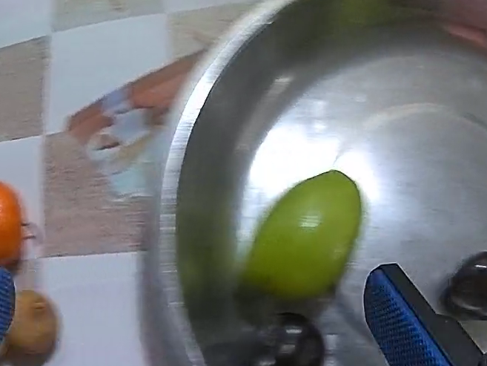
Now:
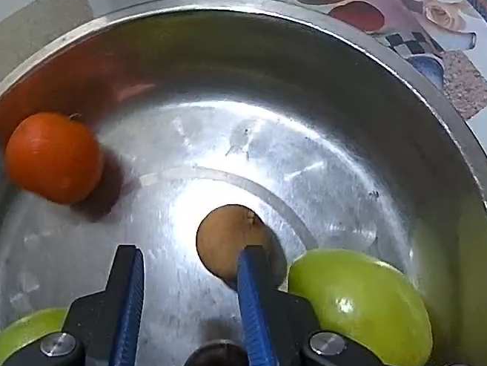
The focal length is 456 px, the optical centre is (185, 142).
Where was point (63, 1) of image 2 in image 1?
out of view
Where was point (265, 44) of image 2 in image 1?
out of view
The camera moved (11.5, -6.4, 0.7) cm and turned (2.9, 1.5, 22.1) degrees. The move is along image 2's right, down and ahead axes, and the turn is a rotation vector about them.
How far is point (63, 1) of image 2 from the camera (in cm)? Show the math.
In image 1: out of view, so can't triangulate
Depth by eye: about 24.4 cm
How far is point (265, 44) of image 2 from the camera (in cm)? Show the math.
In image 1: out of view, so can't triangulate
Depth by eye: about 16.9 cm
